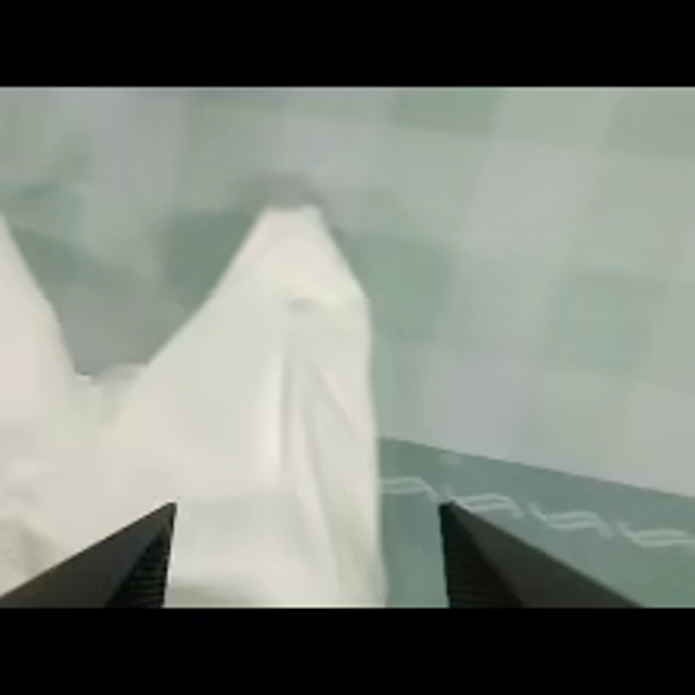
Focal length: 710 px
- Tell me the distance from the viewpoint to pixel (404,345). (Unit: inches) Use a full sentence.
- The distance between the camera and pixel (404,345) comes out to 11.1 inches.
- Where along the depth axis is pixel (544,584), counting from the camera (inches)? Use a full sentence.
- The camera is separated from pixel (544,584) by 5.6 inches.
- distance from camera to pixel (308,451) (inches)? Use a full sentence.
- The depth at pixel (308,451) is 10.8 inches.
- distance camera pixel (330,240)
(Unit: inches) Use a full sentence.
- The distance between the camera and pixel (330,240) comes out to 11.0 inches.
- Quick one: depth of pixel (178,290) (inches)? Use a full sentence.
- The range from the camera to pixel (178,290) is 11.6 inches.
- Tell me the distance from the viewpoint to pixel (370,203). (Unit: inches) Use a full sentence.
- Relative to the camera, pixel (370,203) sits at a depth of 10.7 inches.
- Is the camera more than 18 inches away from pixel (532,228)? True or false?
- False
